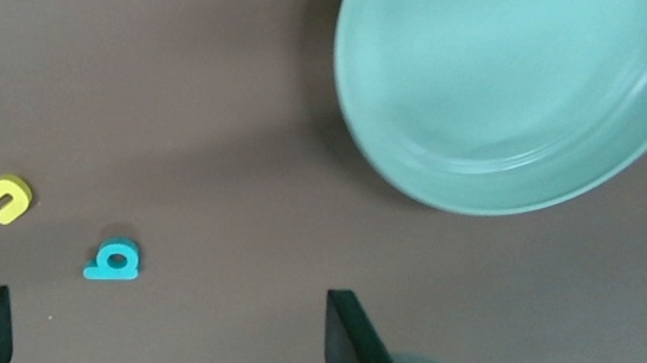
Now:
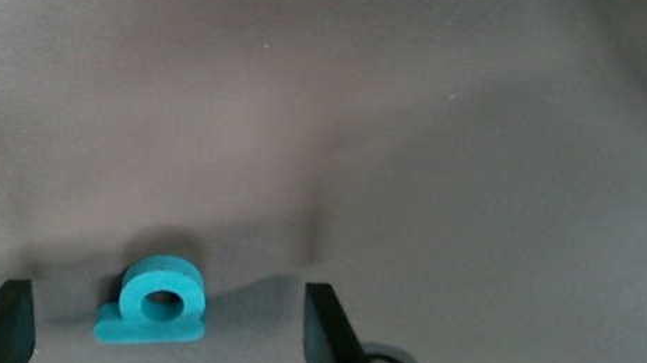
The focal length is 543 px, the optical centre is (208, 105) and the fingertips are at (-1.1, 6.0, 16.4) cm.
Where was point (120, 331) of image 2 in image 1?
[97, 273]
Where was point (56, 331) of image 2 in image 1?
[64, 272]
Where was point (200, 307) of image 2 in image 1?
[136, 263]
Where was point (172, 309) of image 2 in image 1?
[122, 263]
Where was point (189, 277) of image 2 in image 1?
[131, 247]
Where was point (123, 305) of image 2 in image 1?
[98, 260]
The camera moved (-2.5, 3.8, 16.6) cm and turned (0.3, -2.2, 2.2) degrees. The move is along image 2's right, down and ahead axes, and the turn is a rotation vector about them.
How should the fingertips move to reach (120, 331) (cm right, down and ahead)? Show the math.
Match in image 1: (97, 273)
Lens distortion: small
With the camera's turn undone = (97, 273) rotated by (-0.3, 2.2, -2.2) degrees = (125, 279)
Shift in y = 279 - 331 = -52 px
Pixels from centre = 279 - 105 = 174 px
Depth = (focal length * move down - pixels from centre * move ahead) / shift = (543 * 3.8 - 174 * 16.6) / (-52) = (2063.4 - 2888.4) / (-52) = -825 / (-52) = 15.9 cm
Right of the camera = (x - centre x) * depth / focal length = (120 - 208) * 15.9 / 543 = -2.6 cm
Down from the camera = (y - centre y) * depth / focal length = (331 - 105) * 15.9 / 543 = 6.6 cm
Offset = (right, down, depth) - fingertips = (-2.6, 6.6, 15.9) - (-1.1, 6.0, 16.4) = (-1.5, 0.6, -0.5) cm
Between the fingers? yes
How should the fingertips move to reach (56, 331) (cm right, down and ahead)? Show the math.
Match in image 1: (64, 272)
Lens distortion: small
With the camera's turn undone = (64, 272) rotated by (-0.3, 2.2, -2.2) degrees = (92, 279)
Shift in y = 279 - 331 = -52 px
Pixels from centre = 279 - 105 = 174 px
Depth = (focal length * move down - pixels from centre * move ahead) / shift = (543 * 3.8 - 174 * 16.6) / (-52) = (2063.4 - 2888.4) / (-52) = -825 / (-52) = 15.9 cm
Right of the camera = (x - centre x) * depth / focal length = (56 - 208) * 15.9 / 543 = -4.5 cm
Down from the camera = (y - centre y) * depth / focal length = (331 - 105) * 15.9 / 543 = 6.6 cm
Offset = (right, down, depth) - fingertips = (-4.5, 6.6, 15.9) - (-1.1, 6.0, 16.4) = (-3.4, 0.6, -0.5) cm
Between the fingers? maybe
